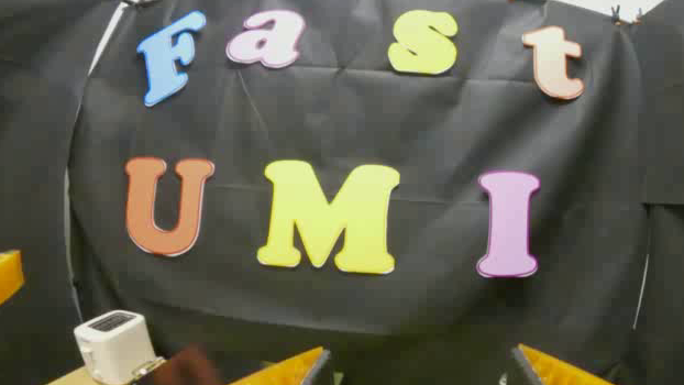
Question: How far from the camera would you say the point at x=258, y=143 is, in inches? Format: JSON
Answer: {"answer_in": 38.6}

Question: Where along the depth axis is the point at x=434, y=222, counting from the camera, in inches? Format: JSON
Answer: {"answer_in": 35.5}

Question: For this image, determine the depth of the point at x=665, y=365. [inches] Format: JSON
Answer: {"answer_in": 20.4}

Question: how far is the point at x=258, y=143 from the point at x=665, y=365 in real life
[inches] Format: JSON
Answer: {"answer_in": 51.9}

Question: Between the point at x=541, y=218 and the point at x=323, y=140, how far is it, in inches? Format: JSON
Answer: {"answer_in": 25.6}

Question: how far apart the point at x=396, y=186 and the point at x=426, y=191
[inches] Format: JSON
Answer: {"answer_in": 3.2}

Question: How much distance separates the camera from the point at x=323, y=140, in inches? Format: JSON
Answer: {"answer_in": 38.8}

